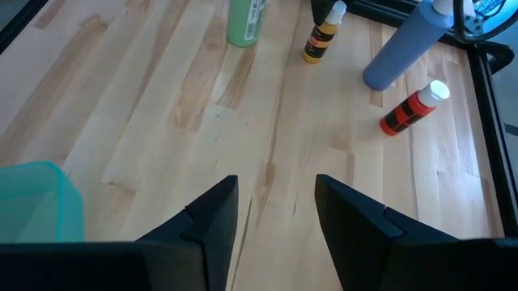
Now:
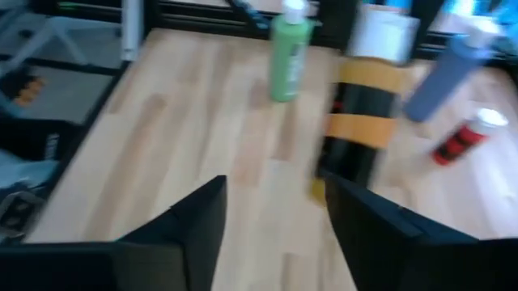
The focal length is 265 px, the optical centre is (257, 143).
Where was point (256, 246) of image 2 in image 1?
[185, 190]
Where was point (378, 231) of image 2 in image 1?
on the gripper
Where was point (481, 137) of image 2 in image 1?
[427, 109]
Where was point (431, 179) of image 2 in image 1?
[374, 146]
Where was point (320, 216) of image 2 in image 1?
[258, 168]
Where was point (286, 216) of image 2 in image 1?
[222, 164]
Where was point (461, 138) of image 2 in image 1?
[410, 109]
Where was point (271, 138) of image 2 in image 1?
[221, 83]
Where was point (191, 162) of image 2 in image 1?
[127, 96]
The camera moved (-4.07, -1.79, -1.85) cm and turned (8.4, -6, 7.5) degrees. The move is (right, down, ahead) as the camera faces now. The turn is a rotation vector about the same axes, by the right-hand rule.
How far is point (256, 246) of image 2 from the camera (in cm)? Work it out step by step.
Match in image 1: (185, 190)
Lens distortion: small
Without the rotation = (185, 190) rotated by (-8.4, 6, -7.5) degrees = (221, 237)
Parallax in x = 221 - 256 = -35 px
Pixels from centre = 221 - 257 = -36 px
Depth = (focal length * move right - pixels from centre * move ahead) / parallax = (265 * (-4.07) - (-36) * (-1.85)) / (-35) = (-1078.55 - 66.6) / (-35) = -1145.15 / (-35) = 32.7 cm
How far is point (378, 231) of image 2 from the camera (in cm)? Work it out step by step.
Match in image 1: it moves with the camera, so can't triangulate
Estimated depth: about 7.0 cm
